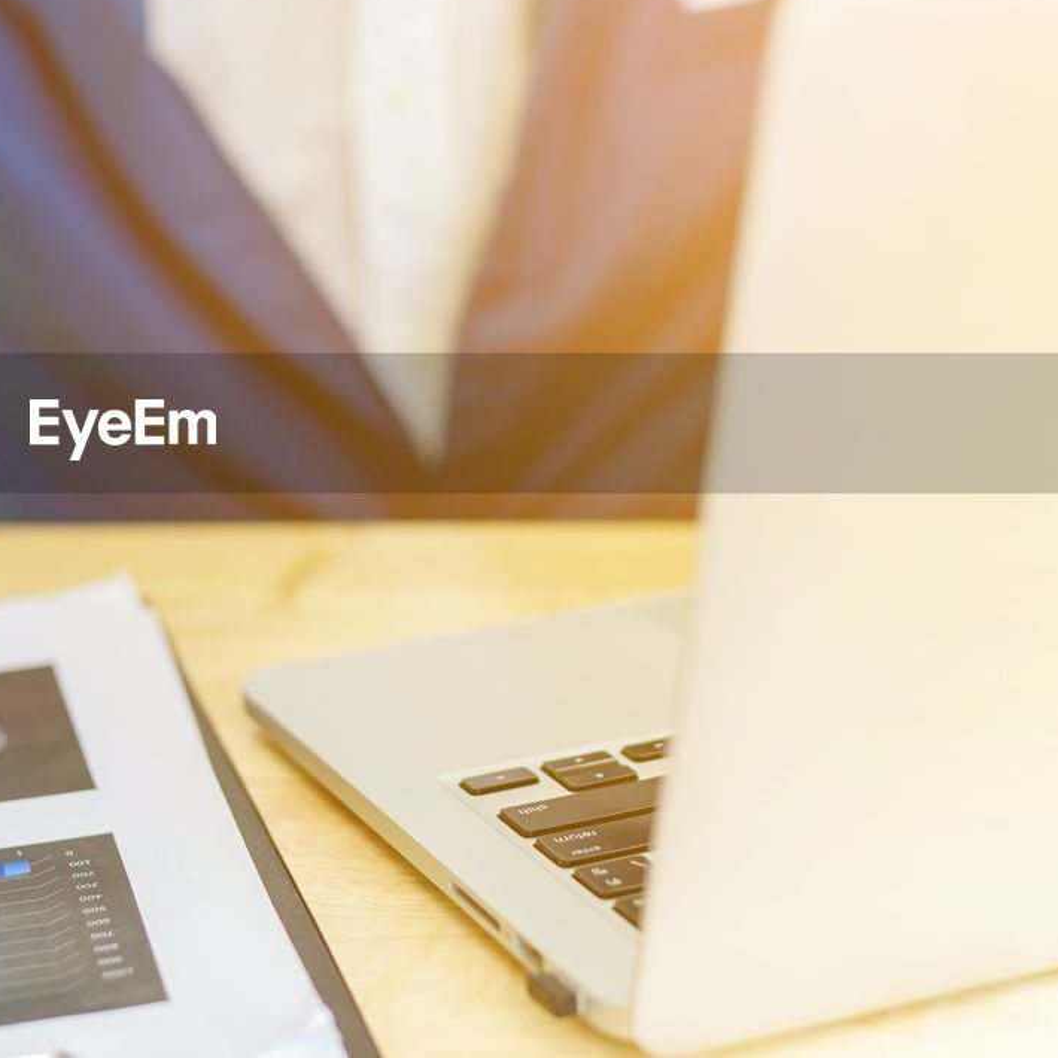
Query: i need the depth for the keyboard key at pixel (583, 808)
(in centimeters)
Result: About 45.3 centimeters
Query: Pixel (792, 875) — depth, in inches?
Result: About 14.3 inches
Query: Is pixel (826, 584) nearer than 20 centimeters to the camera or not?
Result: No
